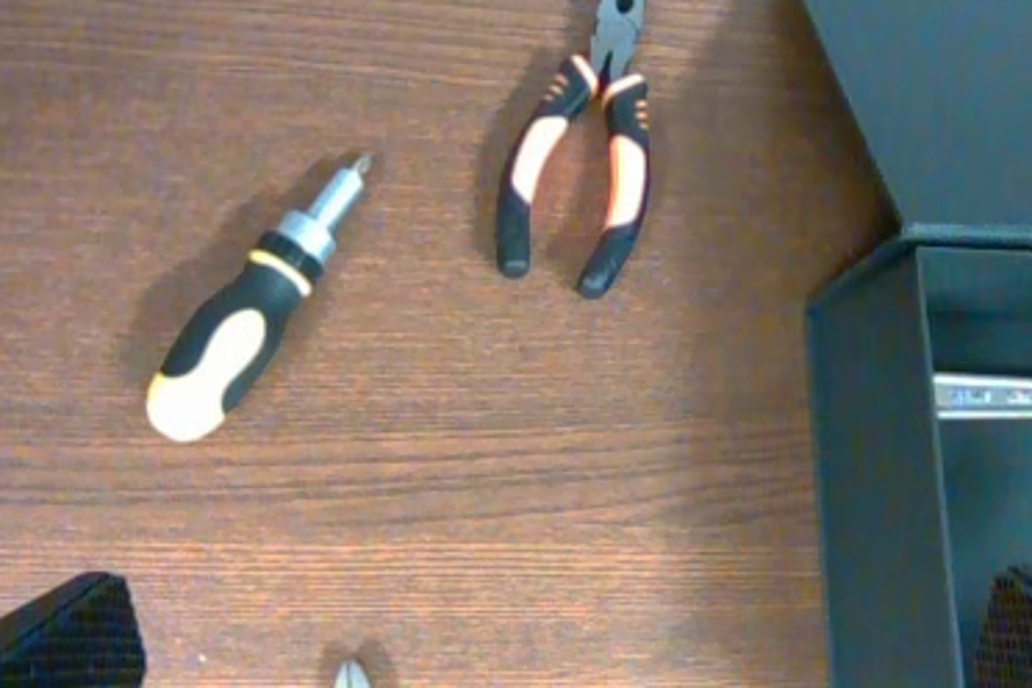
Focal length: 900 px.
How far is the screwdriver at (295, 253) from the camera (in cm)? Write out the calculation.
True size ≈ 12.0 cm
Opposite edges: (160, 433), (369, 155)
Size in pixels = √((369 - 160)² + (433 - 155)²) = 348 px
Depth = focal length × true size / size in pixels = 900 × 12.0 / 348 = 31.0 cm
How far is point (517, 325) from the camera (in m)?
0.34
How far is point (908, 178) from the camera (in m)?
0.29
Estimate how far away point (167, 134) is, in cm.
33.8
